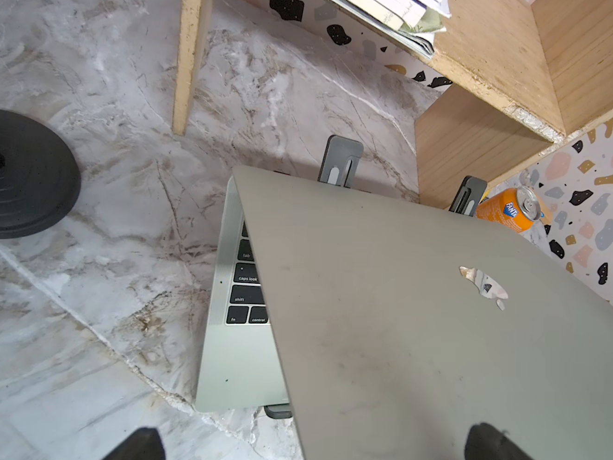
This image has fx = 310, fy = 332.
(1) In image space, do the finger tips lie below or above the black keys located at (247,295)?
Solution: In the image, the finger tips are below the black keys located at (247,295).
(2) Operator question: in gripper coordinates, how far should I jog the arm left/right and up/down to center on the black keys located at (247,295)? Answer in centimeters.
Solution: The in-plane displacement from the gripper axis to the black keys located at (247,295) amounts to 5.7 centimetres to the left and 4.8 centimetres down.
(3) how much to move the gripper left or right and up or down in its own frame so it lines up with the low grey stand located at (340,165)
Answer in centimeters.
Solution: Shift 1.8 centimetres to the right and 4.4 centimetres up.
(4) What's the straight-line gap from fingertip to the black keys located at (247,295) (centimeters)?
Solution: Something like 17.3 centimetres.
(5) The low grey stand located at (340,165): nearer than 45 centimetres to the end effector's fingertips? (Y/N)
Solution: Y
